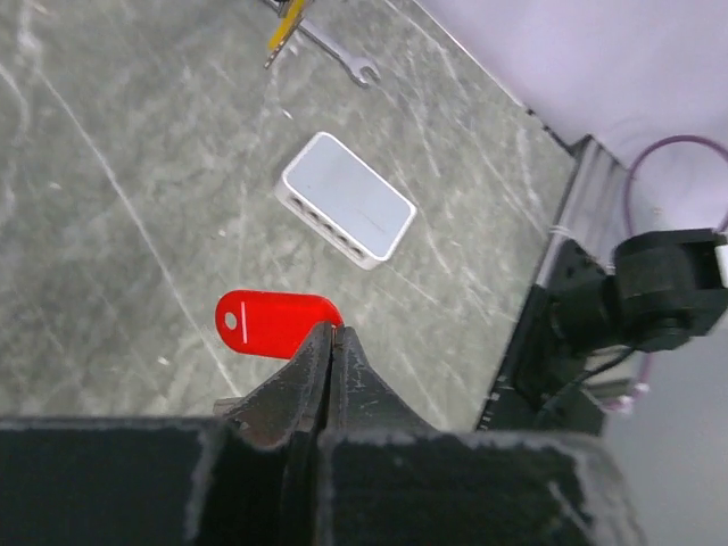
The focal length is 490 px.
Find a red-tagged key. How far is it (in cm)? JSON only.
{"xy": [266, 321], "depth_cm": 15.5}
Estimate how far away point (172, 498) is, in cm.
3.1
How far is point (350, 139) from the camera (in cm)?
44.2
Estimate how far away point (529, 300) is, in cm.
47.8
